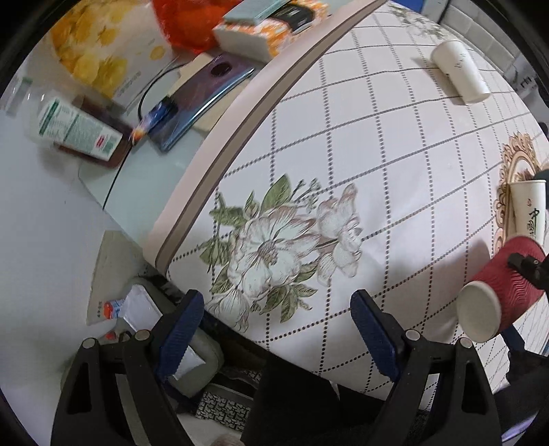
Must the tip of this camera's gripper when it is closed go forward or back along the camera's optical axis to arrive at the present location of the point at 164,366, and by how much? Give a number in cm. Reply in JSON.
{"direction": "back", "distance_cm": 7.0}

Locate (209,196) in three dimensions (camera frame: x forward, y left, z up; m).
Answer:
(0.206, 0.068, 0.037)

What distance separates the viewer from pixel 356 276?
0.601 ft

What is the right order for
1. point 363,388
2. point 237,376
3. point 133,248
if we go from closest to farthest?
point 363,388, point 133,248, point 237,376

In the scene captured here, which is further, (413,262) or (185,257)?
(185,257)

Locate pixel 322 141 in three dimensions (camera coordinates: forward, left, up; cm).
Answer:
(19.2, -4.7, 9.1)

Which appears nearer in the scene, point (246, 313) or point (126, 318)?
point (246, 313)

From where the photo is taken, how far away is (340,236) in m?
0.186

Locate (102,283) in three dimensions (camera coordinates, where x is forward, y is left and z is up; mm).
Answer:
(444, 505, -148)

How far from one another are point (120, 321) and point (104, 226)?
0.369 metres

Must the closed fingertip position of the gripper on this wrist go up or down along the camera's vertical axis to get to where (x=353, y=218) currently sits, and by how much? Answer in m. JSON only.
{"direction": "up", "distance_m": 0.048}

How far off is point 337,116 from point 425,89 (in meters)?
0.150

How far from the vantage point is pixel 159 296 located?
0.536 metres

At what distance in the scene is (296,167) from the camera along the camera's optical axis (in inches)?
7.68

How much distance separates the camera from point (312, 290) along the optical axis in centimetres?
18.9

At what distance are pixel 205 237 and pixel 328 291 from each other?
13.2cm

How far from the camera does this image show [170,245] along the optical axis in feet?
0.687

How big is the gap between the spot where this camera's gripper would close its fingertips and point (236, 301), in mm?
83

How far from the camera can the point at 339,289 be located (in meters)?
0.185

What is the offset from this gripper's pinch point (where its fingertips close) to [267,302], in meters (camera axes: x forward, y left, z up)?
(0.063, 0.008, -0.032)

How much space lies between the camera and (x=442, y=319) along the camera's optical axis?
166 millimetres

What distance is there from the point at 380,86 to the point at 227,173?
0.688ft

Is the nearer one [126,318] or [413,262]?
[413,262]

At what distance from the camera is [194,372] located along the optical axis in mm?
480

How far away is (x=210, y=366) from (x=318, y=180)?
0.565 meters

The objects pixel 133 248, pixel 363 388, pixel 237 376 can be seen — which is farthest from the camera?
pixel 237 376

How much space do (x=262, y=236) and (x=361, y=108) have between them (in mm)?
175
